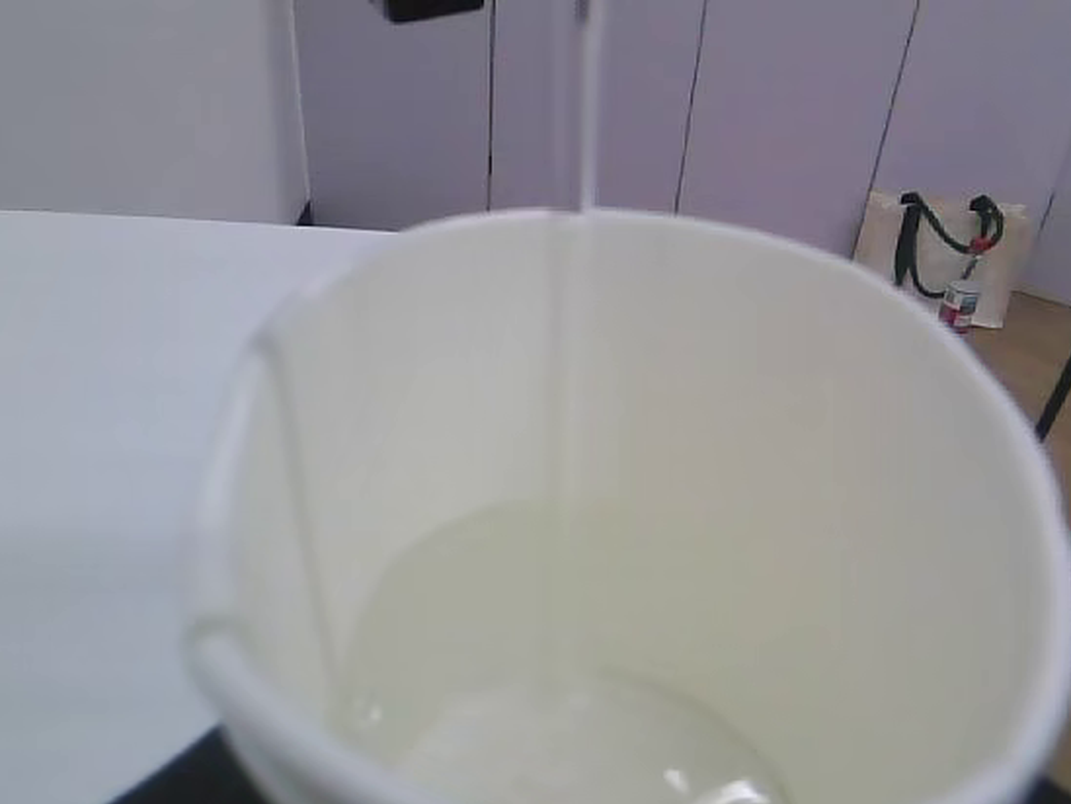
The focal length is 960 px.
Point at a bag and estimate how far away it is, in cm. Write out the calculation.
Location: (913, 239)
Edges: (862, 228), (1020, 271)
Apparent span = √((1020 - 862)² + (271 - 228)²) = 164 px
Actual span ≈ 32.8 cm
Depth = focal length · actual span / apparent span = 960 · 32.8 / 164 = 192.0 cm
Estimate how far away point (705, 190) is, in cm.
170.0
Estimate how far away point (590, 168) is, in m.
1.65
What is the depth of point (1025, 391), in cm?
171.5
